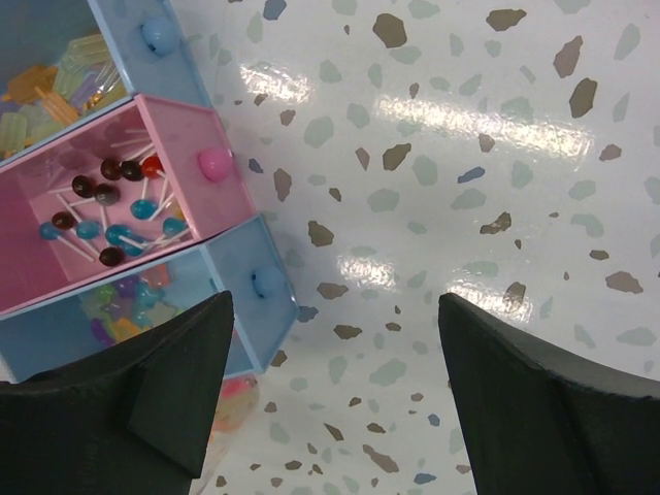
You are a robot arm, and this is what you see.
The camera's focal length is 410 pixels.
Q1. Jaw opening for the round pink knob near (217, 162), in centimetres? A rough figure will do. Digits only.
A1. 2

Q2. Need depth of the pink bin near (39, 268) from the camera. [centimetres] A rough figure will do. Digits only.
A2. 29

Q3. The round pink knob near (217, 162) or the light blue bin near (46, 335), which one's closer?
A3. round pink knob

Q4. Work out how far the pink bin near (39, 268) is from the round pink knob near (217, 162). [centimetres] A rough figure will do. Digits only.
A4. 17

